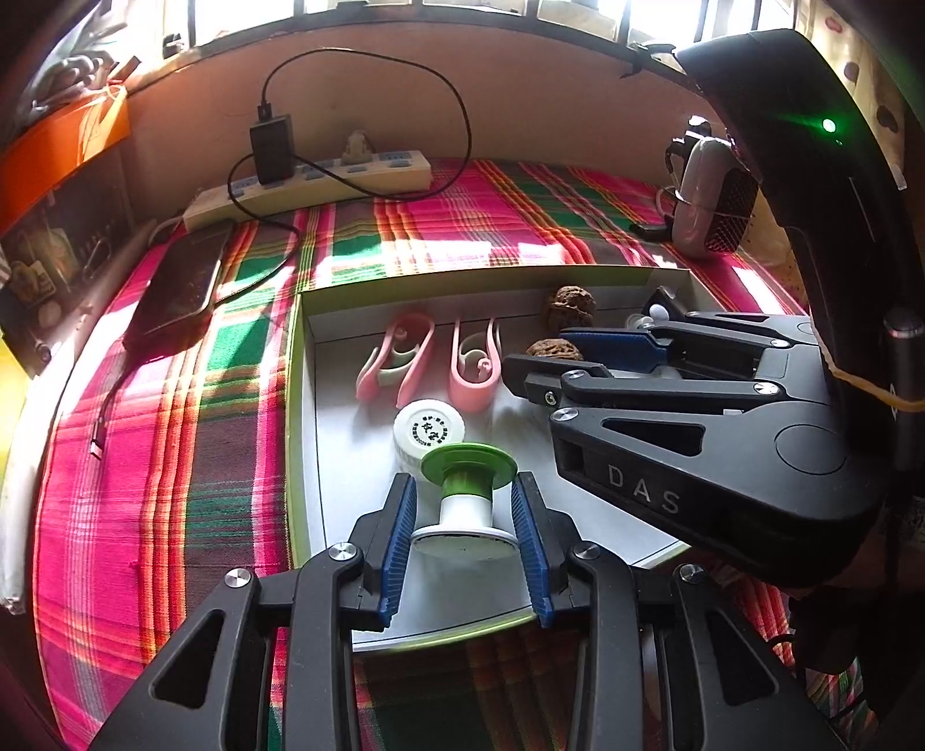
(1) Would a hand coming straight in from the left edge of the frame pass the green round flange at [461, 468]'s horizontal position before reaching the dark phone at [174, 306]'s?
Options: yes | no
Solution: no
(2) If a grayscale depth render shows close things white and distant things black, which would be blacker, the green round flange at [461, 468] or the dark phone at [174, 306]?
Options: the dark phone | the green round flange
Solution: the dark phone
(3) A gripper sweeps horizontally across the image from the left edge to the right edge. Which does it pass first, the dark phone at [174, 306] or the green round flange at [461, 468]?
Options: the dark phone | the green round flange
Solution: the dark phone
